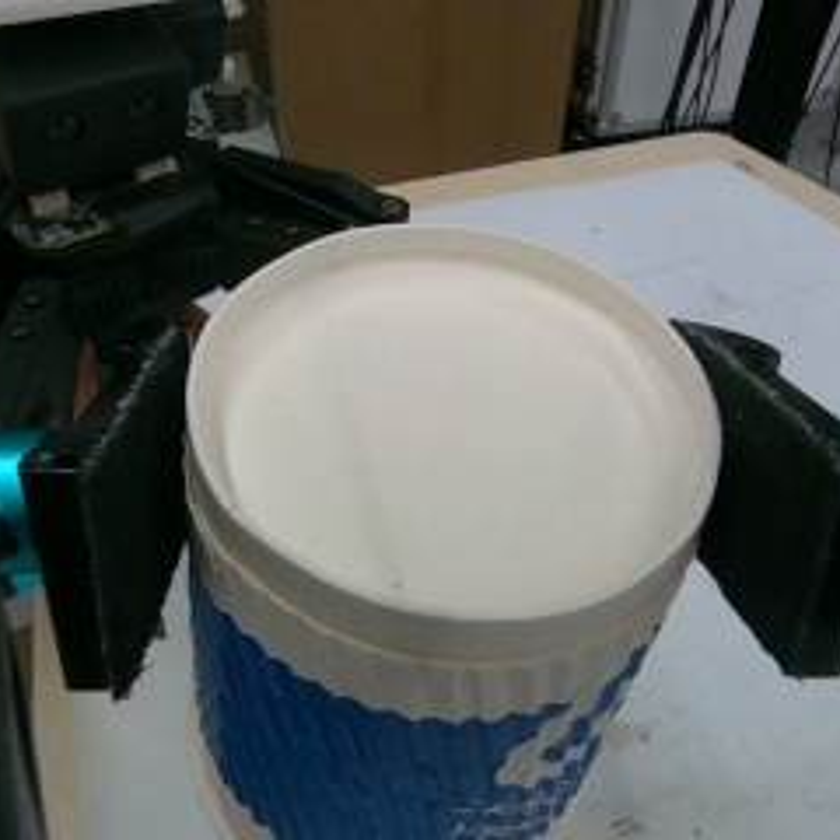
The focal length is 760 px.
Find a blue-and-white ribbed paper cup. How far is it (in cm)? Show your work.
Pixel: (453, 414)
Endpoints: (197, 533), (694, 533)
Apparent span = 694 - 197 = 497 px
True span: about 5.1 cm
Depth = focal length * true span / apparent span = 760 * 5.1 / 497 = 7.8 cm
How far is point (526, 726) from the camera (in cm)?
7.9
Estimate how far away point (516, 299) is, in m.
0.096
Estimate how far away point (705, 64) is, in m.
1.117
